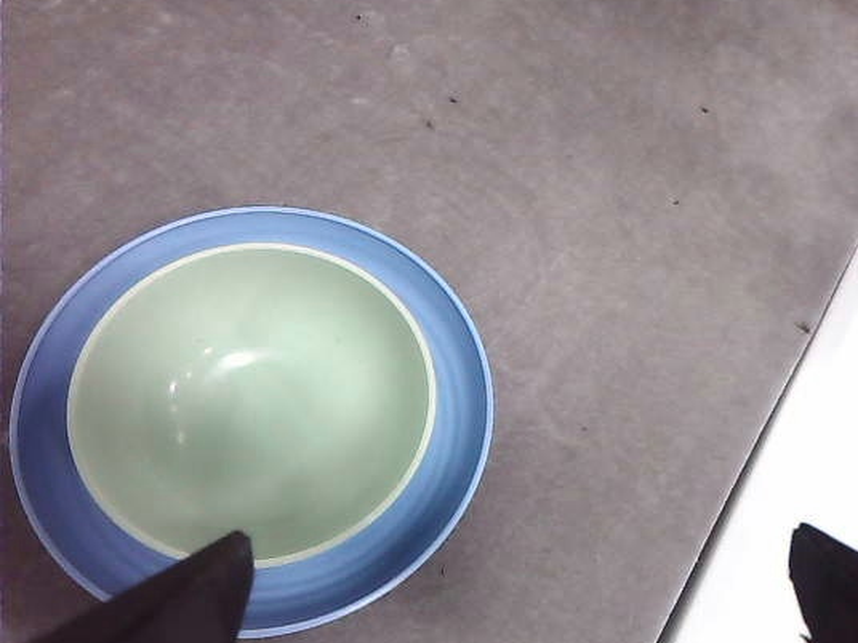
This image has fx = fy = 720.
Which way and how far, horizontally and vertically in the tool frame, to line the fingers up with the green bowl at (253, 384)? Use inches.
Move 5.1 inches left and 2.2 inches down.
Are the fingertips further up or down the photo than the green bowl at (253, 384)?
In the photo, the fingertips appear further down.
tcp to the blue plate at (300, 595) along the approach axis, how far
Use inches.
5.8 inches more.
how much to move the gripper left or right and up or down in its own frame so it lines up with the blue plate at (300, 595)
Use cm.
You'd move 9.5 centimeters left and 12.3 centimeters down.
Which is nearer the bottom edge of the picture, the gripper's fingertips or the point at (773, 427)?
The gripper's fingertips are closer to the bottom edge than the point at (773, 427).
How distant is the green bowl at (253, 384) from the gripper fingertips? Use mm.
262 millimeters in a straight line.
